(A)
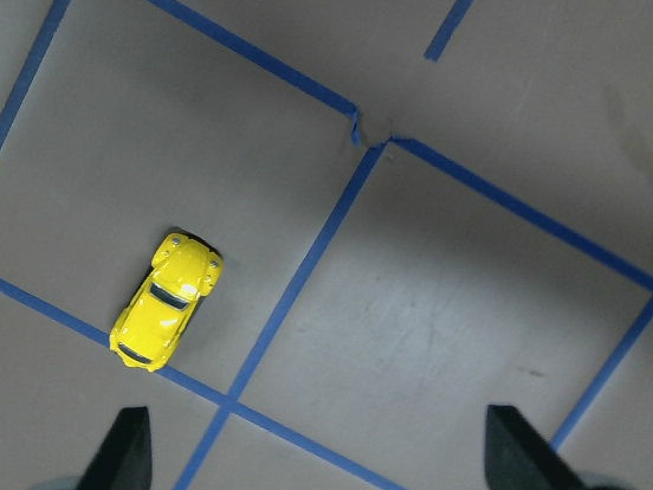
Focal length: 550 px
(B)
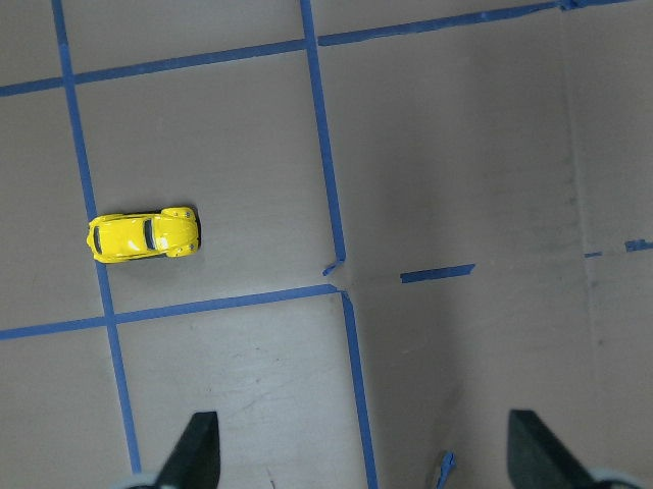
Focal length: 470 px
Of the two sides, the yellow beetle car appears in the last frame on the left.
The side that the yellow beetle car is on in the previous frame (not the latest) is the left.
